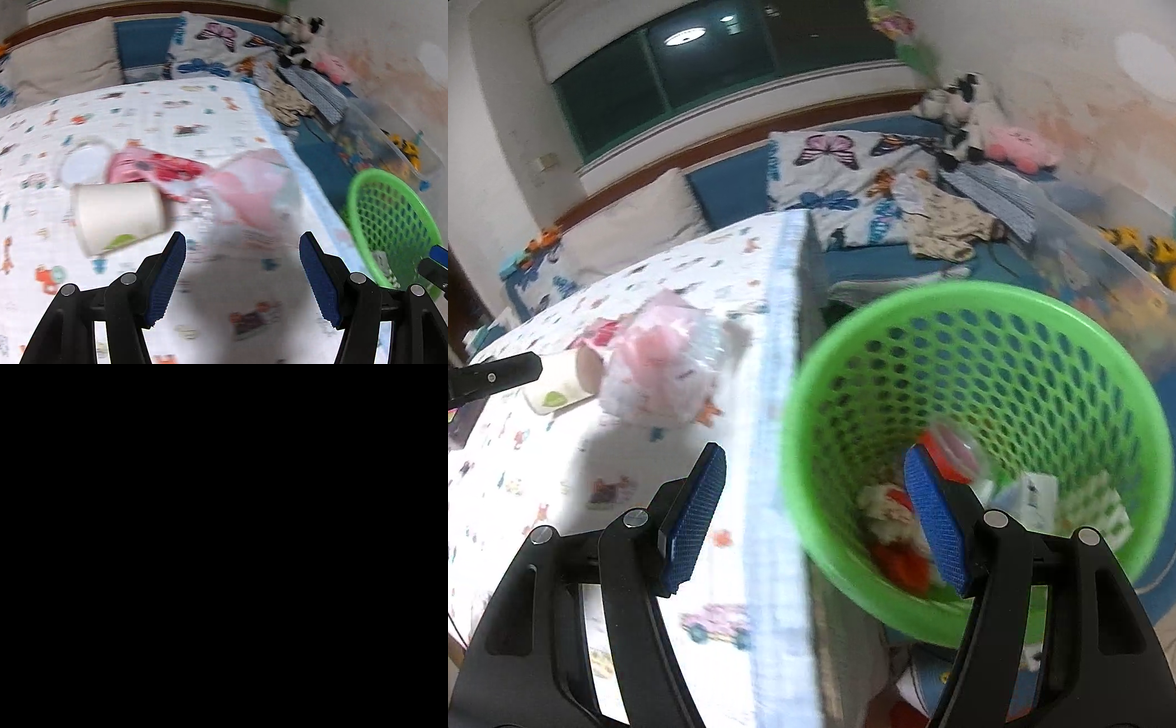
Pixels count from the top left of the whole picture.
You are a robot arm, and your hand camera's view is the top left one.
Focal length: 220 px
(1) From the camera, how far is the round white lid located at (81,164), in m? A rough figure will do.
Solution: 0.27
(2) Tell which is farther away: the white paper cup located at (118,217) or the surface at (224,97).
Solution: surface at (224,97)
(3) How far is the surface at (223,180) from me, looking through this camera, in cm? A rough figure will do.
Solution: 23
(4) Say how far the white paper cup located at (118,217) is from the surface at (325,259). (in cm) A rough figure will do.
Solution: 17
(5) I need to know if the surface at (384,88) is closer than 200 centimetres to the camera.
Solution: Yes.
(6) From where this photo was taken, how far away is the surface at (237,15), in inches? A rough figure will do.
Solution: 46
